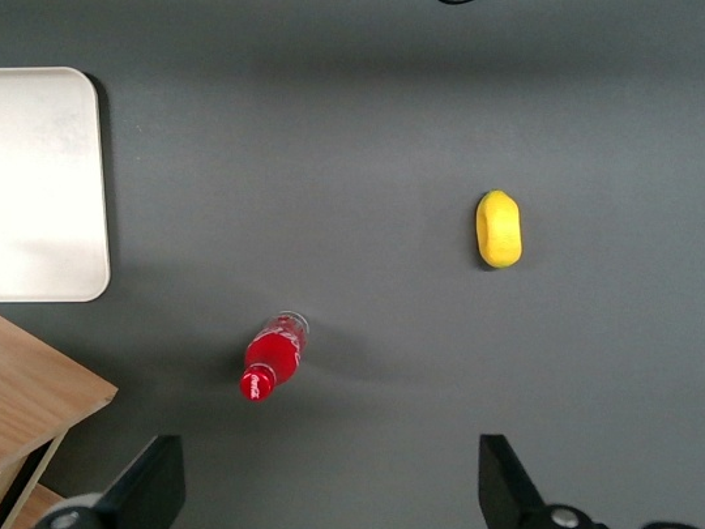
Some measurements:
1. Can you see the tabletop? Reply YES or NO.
YES
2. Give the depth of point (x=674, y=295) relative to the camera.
I'd say 60 cm.
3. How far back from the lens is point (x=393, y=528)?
64 cm from the camera.
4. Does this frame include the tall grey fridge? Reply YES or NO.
NO
